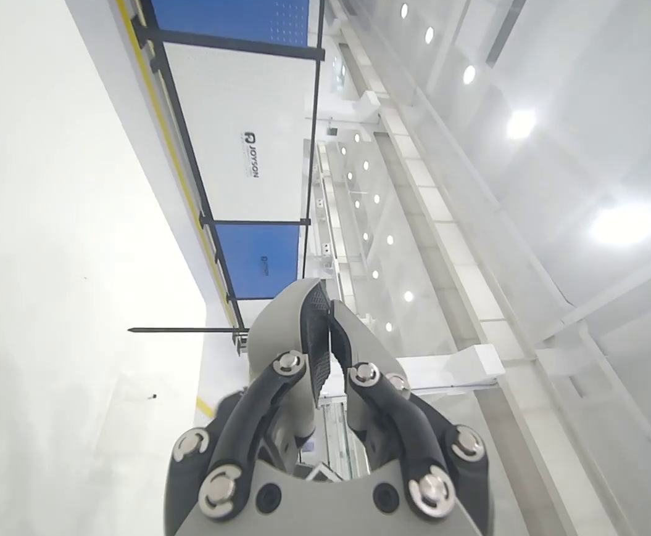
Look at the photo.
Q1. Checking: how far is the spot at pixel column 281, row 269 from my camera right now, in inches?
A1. Roughly 125.7 in from the viewpoint.

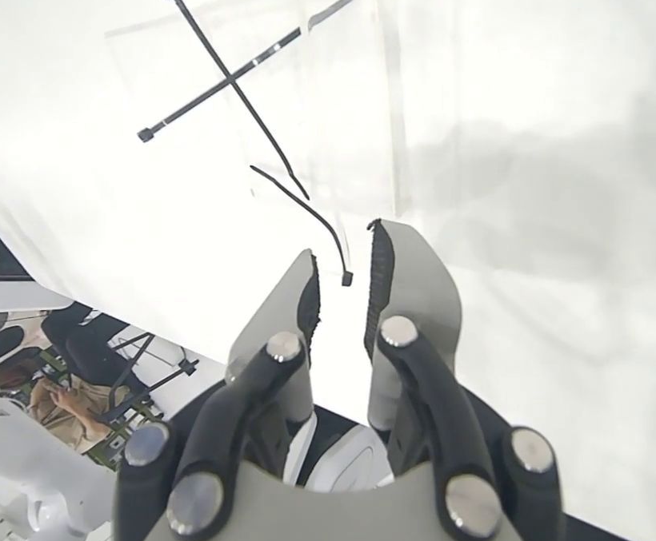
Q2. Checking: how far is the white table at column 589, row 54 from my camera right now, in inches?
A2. Roughly 3.7 in from the viewpoint.

